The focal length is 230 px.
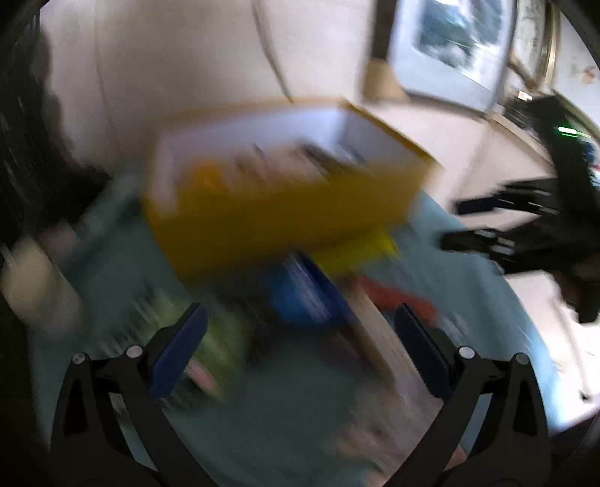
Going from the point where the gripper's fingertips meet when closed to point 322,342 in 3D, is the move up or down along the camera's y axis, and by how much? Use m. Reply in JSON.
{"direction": "down", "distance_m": 0.066}

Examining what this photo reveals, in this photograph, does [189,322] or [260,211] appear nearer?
[189,322]

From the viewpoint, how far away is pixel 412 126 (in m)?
0.528

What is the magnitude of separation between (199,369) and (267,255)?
0.133 metres

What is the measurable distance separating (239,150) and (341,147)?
200 millimetres

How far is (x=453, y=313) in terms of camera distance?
0.232 metres

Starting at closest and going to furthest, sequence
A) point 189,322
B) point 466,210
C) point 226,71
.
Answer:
point 189,322
point 466,210
point 226,71

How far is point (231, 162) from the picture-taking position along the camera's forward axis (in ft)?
1.186

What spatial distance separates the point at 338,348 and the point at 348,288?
61 mm

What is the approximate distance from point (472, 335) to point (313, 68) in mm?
479

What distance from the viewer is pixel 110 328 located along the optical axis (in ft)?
0.589

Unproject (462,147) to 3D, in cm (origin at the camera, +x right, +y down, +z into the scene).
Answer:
(65.8, -37.3, 70.6)

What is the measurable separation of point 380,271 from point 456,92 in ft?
1.960

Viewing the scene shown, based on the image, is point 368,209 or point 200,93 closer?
point 368,209

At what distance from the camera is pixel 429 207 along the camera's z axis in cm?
36.2

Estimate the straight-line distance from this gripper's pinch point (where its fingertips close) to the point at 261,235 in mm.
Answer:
93

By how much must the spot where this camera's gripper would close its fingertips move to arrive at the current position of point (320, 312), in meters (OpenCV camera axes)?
(0.018, 0.026, 0.054)

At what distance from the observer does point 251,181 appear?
0.322m

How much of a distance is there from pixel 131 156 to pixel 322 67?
368 mm

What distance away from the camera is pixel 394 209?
0.273 metres

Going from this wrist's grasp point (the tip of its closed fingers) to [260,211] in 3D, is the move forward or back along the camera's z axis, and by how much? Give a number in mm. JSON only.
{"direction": "forward", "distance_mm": 55}

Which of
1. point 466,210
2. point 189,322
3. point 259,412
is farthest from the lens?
point 466,210

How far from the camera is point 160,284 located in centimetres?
22.8

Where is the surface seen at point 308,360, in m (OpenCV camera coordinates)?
(0.008, 0.115, 0.196)

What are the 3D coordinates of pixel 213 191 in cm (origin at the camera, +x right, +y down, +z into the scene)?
(-11.8, -6.6, 29.9)

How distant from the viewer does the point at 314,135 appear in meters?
0.397
